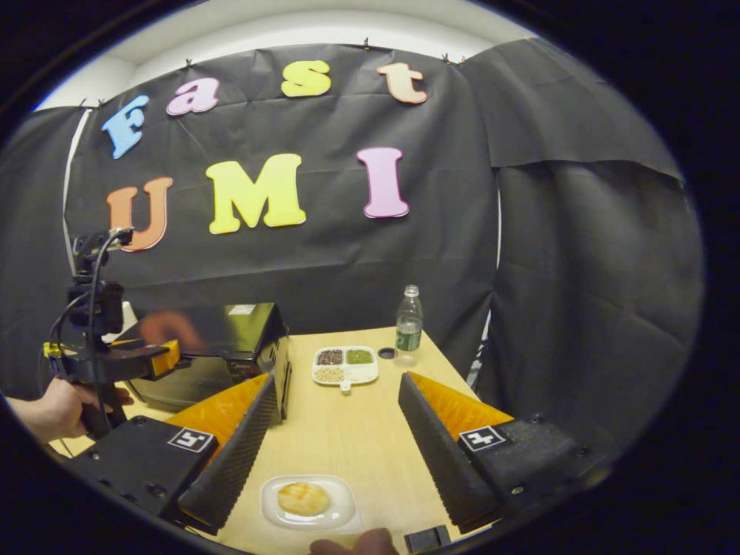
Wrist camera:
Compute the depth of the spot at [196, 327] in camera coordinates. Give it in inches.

14.6 in

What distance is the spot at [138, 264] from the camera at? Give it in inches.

23.3 in

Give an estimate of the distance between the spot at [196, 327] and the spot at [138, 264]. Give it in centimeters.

57.8 cm

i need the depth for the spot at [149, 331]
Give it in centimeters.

33.2 cm

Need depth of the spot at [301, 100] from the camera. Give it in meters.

0.682 m

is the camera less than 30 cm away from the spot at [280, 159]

No

